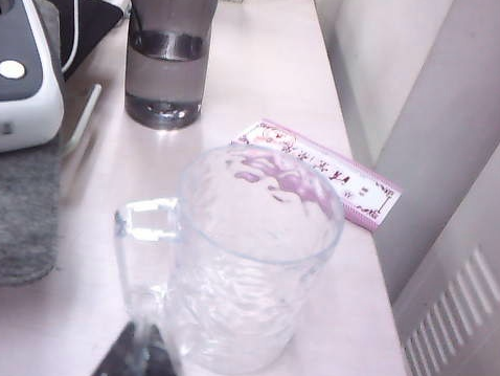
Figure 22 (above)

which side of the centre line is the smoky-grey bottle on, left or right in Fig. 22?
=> left
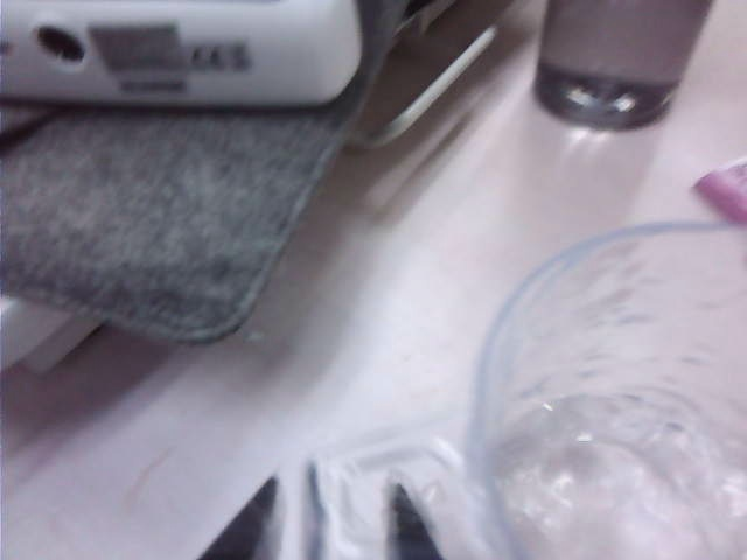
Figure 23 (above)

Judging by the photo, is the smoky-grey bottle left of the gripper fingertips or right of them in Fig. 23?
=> right
